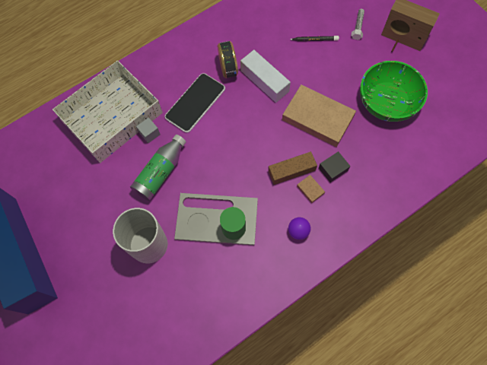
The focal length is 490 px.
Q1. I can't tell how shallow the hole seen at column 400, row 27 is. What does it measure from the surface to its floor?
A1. 0.025 m.

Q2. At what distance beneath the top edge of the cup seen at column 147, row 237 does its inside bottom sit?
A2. 0.129 m.

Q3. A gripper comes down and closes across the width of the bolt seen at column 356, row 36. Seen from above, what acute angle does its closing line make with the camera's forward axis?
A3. 77 degrees.

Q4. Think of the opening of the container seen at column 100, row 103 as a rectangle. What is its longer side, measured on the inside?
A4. 0.189 m.

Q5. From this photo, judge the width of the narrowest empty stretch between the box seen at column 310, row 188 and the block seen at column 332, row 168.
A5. 0.027 m.

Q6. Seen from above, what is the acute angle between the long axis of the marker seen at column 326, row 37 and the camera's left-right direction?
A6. 1 degree.

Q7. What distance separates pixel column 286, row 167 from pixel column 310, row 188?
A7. 0.073 m.

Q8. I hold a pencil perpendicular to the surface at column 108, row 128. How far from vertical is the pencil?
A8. 0 degrees.

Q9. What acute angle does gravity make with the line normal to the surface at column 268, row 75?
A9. 0 degrees.

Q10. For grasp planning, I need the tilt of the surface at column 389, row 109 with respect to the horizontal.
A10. 0 degrees.

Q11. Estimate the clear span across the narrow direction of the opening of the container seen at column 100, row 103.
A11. 0.150 m.

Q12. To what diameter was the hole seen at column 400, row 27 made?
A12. 0.050 m.

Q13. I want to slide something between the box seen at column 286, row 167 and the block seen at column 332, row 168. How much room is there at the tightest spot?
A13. 0.008 m.

